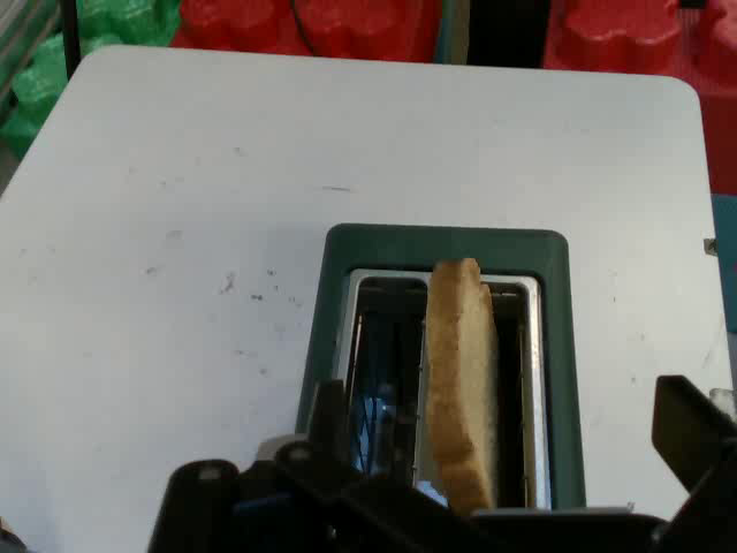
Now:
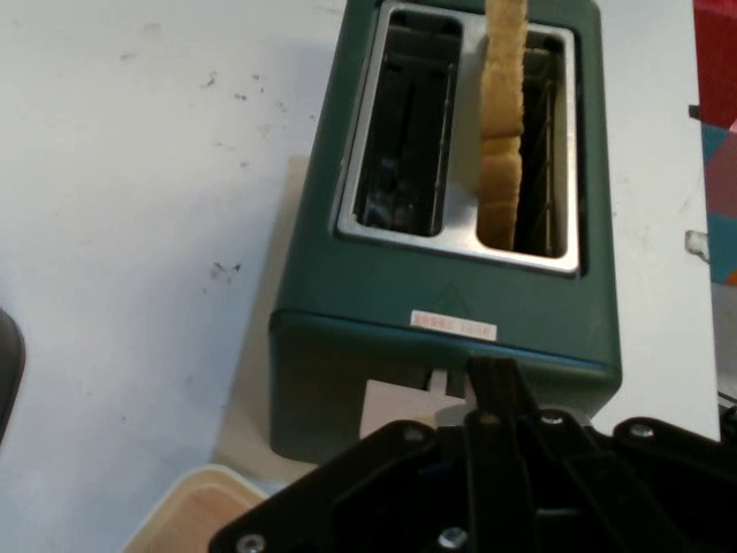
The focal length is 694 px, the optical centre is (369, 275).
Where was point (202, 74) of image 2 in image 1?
[220, 278]
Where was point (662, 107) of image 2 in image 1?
[675, 247]
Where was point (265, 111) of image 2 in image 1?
[280, 309]
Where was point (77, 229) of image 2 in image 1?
[115, 463]
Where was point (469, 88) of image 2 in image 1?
hidden
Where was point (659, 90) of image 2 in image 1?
[670, 227]
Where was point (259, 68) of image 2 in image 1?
[272, 263]
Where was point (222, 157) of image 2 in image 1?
[242, 365]
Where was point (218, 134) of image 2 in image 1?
[237, 341]
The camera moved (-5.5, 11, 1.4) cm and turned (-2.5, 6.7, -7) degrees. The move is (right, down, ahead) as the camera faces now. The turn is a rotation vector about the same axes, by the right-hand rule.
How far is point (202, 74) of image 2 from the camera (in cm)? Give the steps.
Same point in image 1: (220, 278)
Lens distortion: small
With the camera's turn undone = (220, 278) rotated by (2.5, -6.7, 7) degrees = (135, 223)
Shift in y = 223 - 74 = 149 px
Pixels from centre = 223 - 275 = -52 px
Depth = (focal length × move down - pixels from centre × move ahead) / shift = (694 × 11 - (-52) × 1.4) / 149 = (7634 - (-72.8)) / 149 = 7706.8 / 149 = 51.7 cm
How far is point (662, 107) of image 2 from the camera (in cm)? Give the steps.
Same point in image 1: (675, 247)
Lens distortion: small
With the camera's turn undone = (675, 247) rotated by (2.5, -6.7, 7) degrees = (586, 250)
Shift in y = 250 - 107 = 143 px
Pixels from centre = 250 - 275 = -25 px
Depth = (focal length × move down - pixels from centre × move ahead) / shift = (694 × 11 - (-25) × 1.4) / 143 = (7634 - (-35)) / 143 = 7669 / 143 = 53.6 cm
